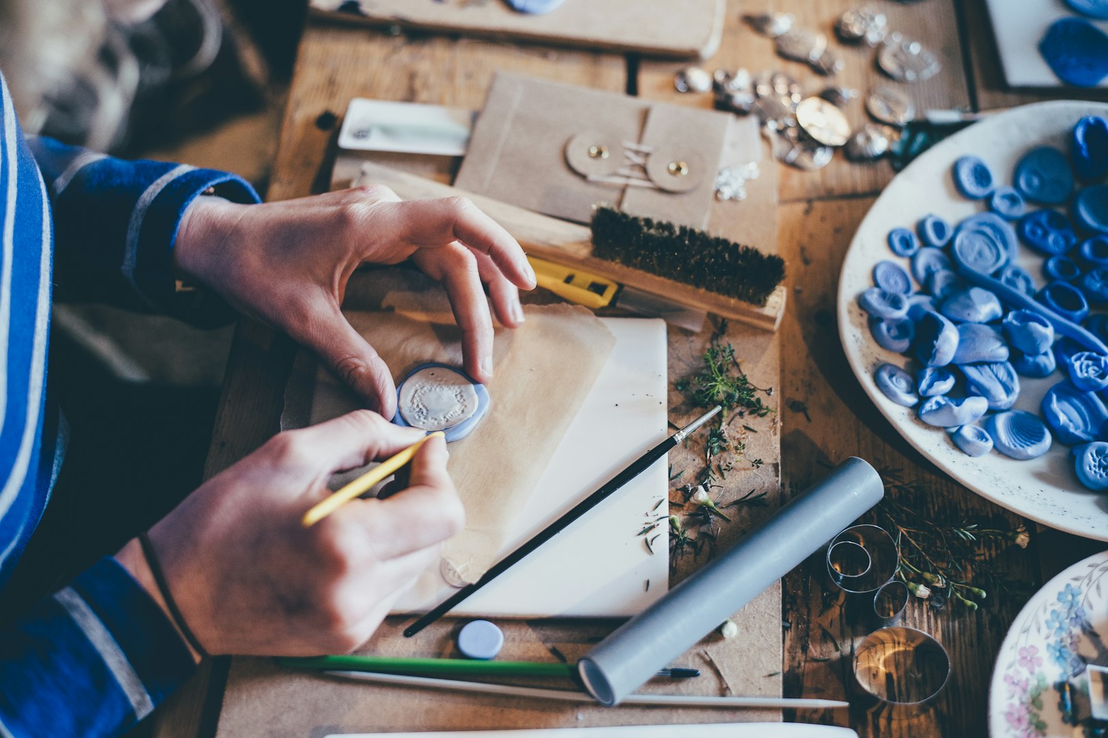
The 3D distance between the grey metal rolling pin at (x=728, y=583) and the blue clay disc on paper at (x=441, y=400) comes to 16.7 cm.
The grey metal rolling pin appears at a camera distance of 44.4 cm.
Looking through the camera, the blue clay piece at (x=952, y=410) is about 48.2 cm away.
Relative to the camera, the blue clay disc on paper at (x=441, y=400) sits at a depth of 49.2 cm.
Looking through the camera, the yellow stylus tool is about 41.3 cm away.
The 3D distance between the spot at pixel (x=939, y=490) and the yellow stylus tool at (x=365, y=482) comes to 29.2 cm.
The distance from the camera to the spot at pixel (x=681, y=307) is 53.6 cm.
